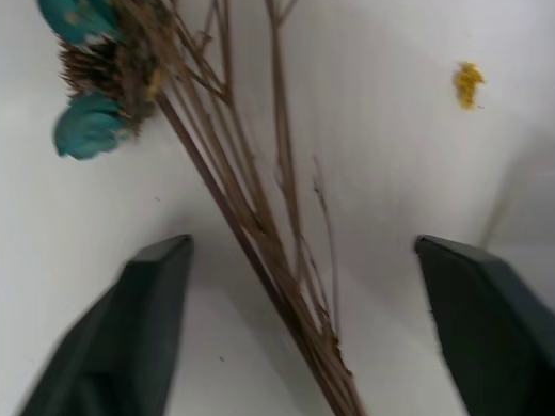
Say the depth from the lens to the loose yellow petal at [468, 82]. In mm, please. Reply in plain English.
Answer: In this image, the depth of the loose yellow petal at [468, 82] is roughly 134 mm.
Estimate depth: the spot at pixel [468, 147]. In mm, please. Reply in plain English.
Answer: The spot at pixel [468, 147] is at a depth of 133 mm.
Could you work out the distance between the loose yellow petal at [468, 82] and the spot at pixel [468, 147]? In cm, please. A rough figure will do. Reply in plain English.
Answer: The distance from the loose yellow petal at [468, 82] to the spot at pixel [468, 147] is 2 cm.
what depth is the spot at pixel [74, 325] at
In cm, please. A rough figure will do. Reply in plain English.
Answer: The range from the camera to the spot at pixel [74, 325] is 7 cm.
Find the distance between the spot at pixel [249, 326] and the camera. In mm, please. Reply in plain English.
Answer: The spot at pixel [249, 326] appears at a camera distance of 111 mm.
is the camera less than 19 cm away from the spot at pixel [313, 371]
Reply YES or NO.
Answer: YES
